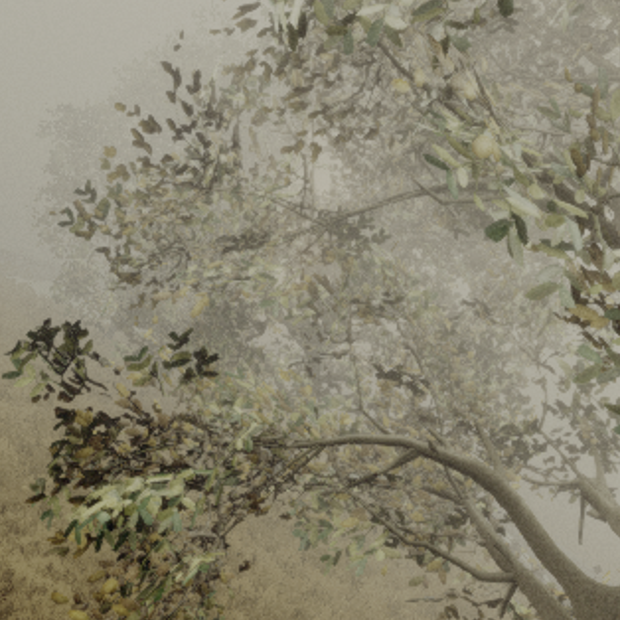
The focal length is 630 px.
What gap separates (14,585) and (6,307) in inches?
862

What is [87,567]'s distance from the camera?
9013 mm

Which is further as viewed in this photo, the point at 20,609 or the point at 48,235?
the point at 48,235

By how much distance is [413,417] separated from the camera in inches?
436

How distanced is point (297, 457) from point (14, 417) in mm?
10430

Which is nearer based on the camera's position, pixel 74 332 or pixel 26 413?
pixel 74 332

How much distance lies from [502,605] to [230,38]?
26002mm

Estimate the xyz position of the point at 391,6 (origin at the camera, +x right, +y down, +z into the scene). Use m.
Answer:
(0.48, -1.77, 3.48)

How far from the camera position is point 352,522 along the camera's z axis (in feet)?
25.7

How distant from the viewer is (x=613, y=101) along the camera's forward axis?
13.7 ft

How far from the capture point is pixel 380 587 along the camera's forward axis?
1556 centimetres

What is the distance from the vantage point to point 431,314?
9532mm

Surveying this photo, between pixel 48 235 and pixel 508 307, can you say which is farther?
pixel 48 235

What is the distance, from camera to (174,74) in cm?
592

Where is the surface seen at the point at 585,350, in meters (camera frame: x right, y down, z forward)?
(1.61, 0.21, 3.73)

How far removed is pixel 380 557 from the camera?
7.42 meters

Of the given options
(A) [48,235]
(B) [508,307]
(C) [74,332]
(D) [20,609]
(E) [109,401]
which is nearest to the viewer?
(C) [74,332]

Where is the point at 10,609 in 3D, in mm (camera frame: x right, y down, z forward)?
(-3700, 3622, 8397)

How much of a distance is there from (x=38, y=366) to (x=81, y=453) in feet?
47.5

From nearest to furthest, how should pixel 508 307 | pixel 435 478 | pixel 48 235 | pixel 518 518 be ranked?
pixel 518 518 < pixel 435 478 < pixel 508 307 < pixel 48 235

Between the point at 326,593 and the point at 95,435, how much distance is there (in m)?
8.42

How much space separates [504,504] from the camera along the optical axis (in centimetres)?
667

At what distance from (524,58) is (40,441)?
11909 millimetres
